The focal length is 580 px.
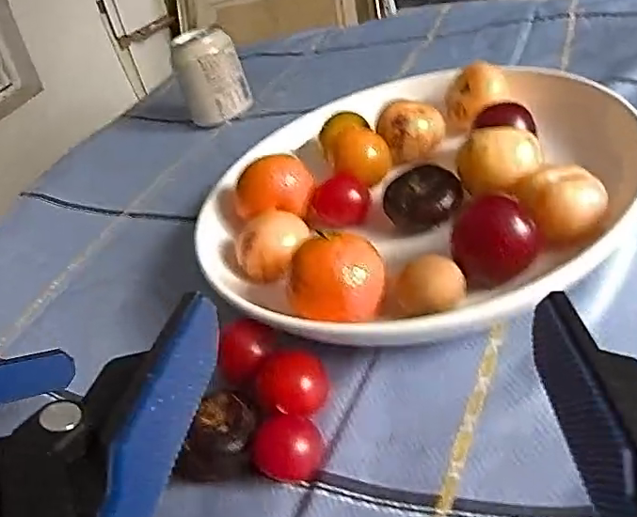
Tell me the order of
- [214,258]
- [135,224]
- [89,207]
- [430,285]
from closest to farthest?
[430,285]
[214,258]
[135,224]
[89,207]

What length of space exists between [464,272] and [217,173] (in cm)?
27.1

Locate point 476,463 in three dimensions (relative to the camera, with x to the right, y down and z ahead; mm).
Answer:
(57, 79, 202)

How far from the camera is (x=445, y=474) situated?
204 mm

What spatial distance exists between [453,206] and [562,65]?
0.769ft

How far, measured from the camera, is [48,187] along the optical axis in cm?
53.5

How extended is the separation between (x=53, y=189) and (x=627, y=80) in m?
0.527

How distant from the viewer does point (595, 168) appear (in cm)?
29.5

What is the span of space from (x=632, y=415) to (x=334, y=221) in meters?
0.255

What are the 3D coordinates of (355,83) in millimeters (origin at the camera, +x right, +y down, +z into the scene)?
(35, -169, 541)

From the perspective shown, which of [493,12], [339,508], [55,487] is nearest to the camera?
[55,487]

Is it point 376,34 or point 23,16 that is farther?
point 23,16

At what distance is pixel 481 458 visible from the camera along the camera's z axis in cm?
20.4

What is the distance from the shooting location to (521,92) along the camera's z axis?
1.198 feet

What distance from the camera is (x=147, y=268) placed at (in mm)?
384

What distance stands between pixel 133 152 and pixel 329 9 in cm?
98.6

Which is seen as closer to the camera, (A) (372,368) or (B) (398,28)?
(A) (372,368)

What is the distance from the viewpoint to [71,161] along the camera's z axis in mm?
582

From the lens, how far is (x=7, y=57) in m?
1.334

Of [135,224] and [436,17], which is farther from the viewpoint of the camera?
[436,17]

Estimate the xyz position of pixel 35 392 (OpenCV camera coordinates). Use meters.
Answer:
(-0.126, 0.064, 0.232)

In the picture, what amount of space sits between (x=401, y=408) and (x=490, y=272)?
7.0 centimetres

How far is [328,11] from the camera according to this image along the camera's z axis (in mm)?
1368
